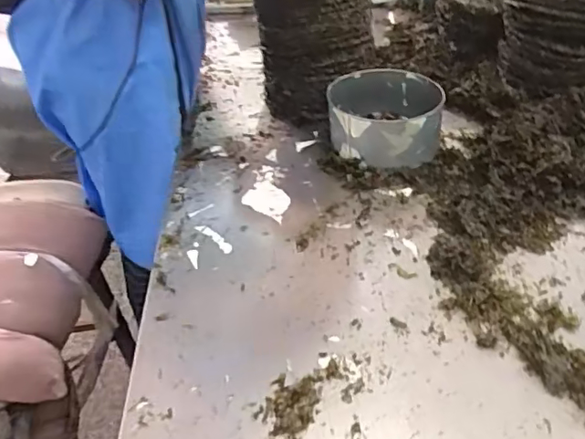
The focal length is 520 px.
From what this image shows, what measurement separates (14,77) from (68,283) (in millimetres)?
1089

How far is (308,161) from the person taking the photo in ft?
2.743

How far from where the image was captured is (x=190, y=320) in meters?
0.622

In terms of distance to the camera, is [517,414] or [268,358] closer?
[517,414]

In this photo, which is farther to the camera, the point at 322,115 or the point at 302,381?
the point at 322,115

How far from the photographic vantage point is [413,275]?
0.636 metres

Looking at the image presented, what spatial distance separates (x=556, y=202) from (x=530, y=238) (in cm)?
8.7

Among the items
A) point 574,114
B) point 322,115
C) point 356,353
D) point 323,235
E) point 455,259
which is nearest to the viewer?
point 356,353

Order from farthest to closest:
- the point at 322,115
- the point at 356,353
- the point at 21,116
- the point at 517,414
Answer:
the point at 21,116, the point at 322,115, the point at 356,353, the point at 517,414

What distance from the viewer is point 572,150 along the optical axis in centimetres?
73.0

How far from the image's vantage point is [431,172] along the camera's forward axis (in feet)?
2.566

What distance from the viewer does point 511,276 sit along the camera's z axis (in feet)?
2.009

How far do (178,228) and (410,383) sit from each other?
0.375 m

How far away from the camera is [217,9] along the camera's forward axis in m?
1.368

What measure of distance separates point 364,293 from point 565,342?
0.230 metres

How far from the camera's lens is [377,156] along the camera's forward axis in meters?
0.780

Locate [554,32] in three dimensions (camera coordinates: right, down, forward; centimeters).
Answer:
(46.2, -33.1, 83.8)

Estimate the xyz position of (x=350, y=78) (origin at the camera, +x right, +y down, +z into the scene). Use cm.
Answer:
(10.2, -24.0, 87.7)

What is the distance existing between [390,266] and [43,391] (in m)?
0.498

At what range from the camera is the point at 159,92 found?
842 millimetres

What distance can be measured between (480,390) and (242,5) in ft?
3.697

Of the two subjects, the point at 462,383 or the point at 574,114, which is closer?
the point at 462,383

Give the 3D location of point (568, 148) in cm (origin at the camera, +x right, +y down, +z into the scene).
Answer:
(42.1, -10.7, 73.3)
